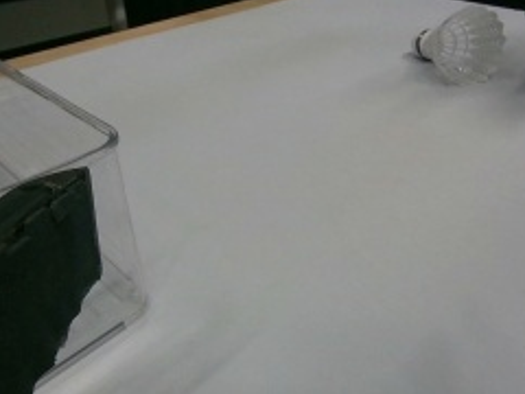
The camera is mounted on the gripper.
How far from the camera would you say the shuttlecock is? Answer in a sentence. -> I'd say 15.5 inches.
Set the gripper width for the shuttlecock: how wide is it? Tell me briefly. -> Maybe 2.4 inches.
